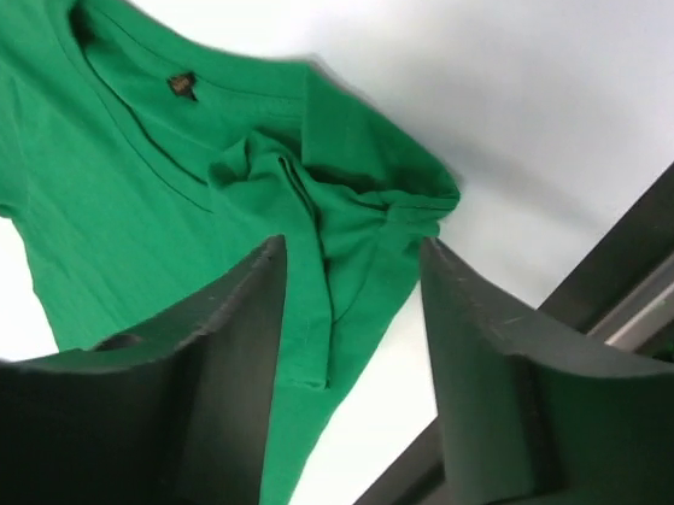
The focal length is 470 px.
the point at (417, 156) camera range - 20 cm
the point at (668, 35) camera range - 15 cm
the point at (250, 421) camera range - 11 cm
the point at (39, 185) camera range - 33 cm
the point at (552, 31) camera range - 17 cm
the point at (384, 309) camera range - 25 cm
